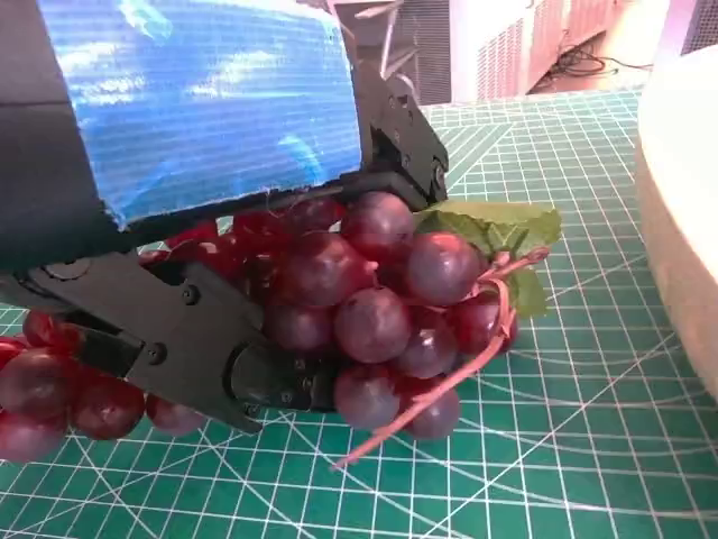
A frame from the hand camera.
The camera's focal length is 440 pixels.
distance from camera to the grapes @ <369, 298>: 10.2 centimeters
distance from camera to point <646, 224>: 12.0 centimeters
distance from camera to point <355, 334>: 9.8 centimeters
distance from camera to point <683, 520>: 10.4 centimeters
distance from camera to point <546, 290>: 16.9 centimeters
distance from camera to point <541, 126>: 27.9 centimeters
